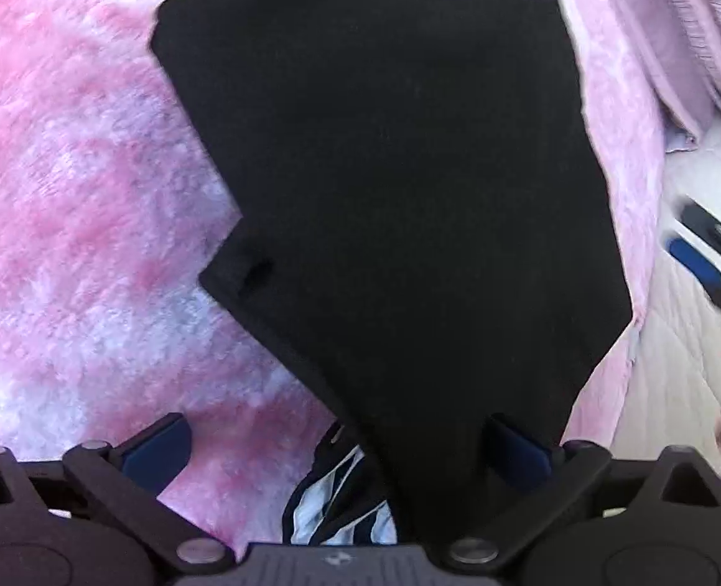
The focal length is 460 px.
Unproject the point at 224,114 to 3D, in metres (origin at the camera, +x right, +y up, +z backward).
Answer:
(-0.041, 0.055, -0.131)

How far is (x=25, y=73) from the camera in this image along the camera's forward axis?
9.9 cm

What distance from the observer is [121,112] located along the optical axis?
12.1 cm

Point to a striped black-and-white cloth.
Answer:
[339, 499]

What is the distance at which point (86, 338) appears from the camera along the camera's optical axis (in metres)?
0.119

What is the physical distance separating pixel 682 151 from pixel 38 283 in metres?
0.758

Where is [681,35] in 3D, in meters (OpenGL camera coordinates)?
(0.438, 0.358, -0.448)

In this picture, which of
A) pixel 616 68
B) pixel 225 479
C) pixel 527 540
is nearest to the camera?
pixel 527 540

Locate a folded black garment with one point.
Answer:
(409,208)

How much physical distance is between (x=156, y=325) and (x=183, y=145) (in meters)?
0.057

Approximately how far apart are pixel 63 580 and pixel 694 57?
0.747 m

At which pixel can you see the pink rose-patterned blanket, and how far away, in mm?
[4, 157], 99 mm

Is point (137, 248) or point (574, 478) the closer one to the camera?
point (574, 478)

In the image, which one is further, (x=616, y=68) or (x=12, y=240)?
(x=616, y=68)

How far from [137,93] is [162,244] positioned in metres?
0.049

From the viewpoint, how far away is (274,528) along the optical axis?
0.165m

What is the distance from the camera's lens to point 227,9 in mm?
124

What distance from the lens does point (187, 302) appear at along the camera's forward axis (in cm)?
14.1

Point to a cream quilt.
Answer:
[688,358]

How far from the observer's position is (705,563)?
0.047 metres

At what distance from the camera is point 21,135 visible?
10.1 centimetres
